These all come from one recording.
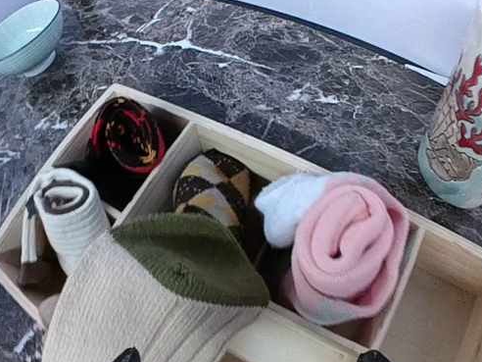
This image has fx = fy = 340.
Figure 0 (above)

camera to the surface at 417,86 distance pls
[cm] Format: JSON {"estimate_cm": 28.1}
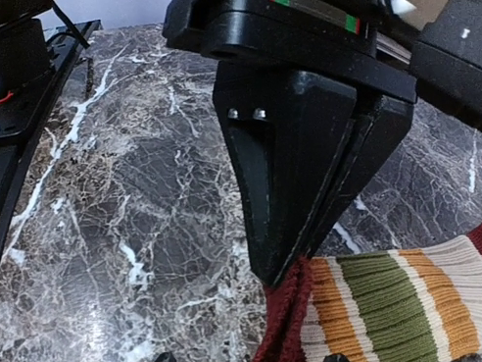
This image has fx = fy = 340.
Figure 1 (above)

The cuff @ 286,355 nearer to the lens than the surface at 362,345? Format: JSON {"estimate": true}
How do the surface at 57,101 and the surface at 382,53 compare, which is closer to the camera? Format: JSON {"estimate": "surface at 382,53"}
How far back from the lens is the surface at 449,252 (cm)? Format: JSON {"estimate_cm": 16.9}
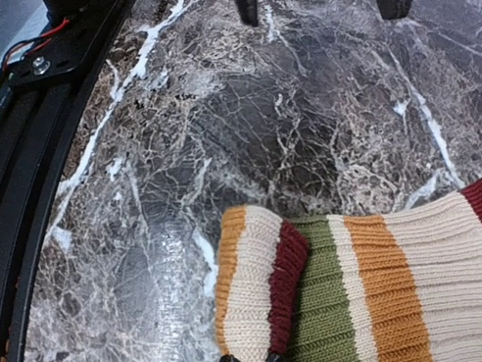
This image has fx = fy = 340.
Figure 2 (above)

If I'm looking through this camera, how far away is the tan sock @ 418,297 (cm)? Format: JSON {"estimate_cm": 9.8}
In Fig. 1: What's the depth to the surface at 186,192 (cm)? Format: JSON {"estimate_cm": 20.0}
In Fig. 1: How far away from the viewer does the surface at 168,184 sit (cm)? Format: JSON {"estimate_cm": 20.4}
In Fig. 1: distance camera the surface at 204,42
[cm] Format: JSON {"estimate_cm": 8.3}
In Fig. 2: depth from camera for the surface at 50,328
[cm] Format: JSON {"estimate_cm": 11.5}
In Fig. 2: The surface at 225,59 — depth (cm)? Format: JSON {"estimate_cm": 18.5}
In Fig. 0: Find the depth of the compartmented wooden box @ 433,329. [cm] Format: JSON {"estimate_cm": 17.8}
